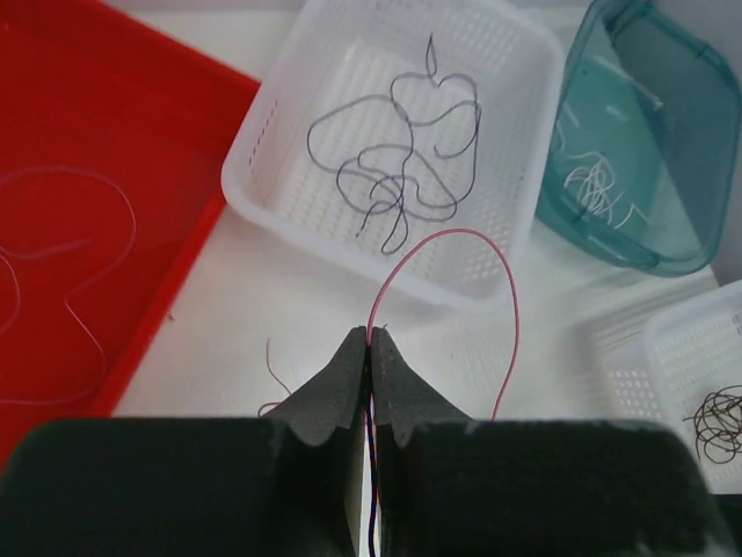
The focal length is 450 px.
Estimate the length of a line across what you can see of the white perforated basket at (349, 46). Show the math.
Physical span ≈ 28.4 cm
Edge pixels: (254, 101), (543, 162)
Span in pixels = √((543 - 254)² + (162 - 101)²) = 295 px
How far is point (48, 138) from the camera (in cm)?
42.6
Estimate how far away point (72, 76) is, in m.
0.444
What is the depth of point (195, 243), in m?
0.364
